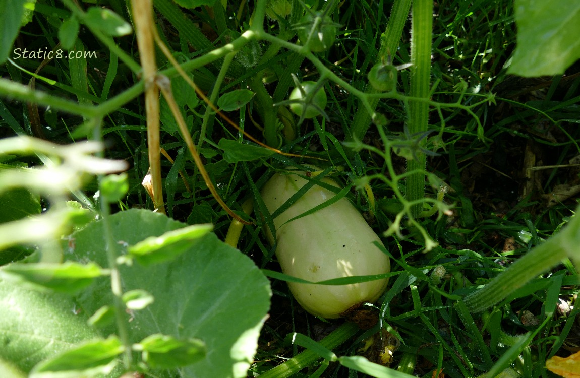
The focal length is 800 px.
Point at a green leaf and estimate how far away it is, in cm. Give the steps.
Position in the image: (167, 244)
Opposite edges: (134, 257), (213, 227)
Span in pixels = √((213 − 134)² + (257 − 227)²) = 85 px
Actual span ≈ 5.8 cm
Distance from the camera = focal length × actual span ÷ span in pixels = 800 × 5.8 ÷ 85 = 54.6 cm
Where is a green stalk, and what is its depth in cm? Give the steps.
Position in the image: (215, 97)
Opposite edges: (197, 146), (229, 53)
Span in pixels = √((229 − 197)² + (146 − 53)²) = 98 px
Actual span ≈ 8.8 cm
Distance from the camera = focal length × actual span ÷ span in pixels = 800 × 8.8 ÷ 98 = 71.8 cm
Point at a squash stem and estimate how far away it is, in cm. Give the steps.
Position in the image: (238, 226)
Opposite edges: (228, 245), (250, 198)
Span in pixels = √((250 − 228)² + (245 − 198)²) = 52 px
Actual span ≈ 5.5 cm
Distance from the camera = focal length × actual span ÷ span in pixels = 800 × 5.5 ÷ 52 = 84.6 cm
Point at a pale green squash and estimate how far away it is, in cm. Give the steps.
Position in the image: (324, 247)
Opposite edges: (278, 174), (359, 303)
Span in pixels = √((359 − 278)² + (303 − 174)²) = 152 px
Actual span ≈ 15.7 cm
Distance from the camera = focal length × actual span ÷ span in pixels = 800 × 15.7 ÷ 152 = 82.6 cm
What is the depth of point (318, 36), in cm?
66.8
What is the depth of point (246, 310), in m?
0.642
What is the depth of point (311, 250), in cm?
82.4
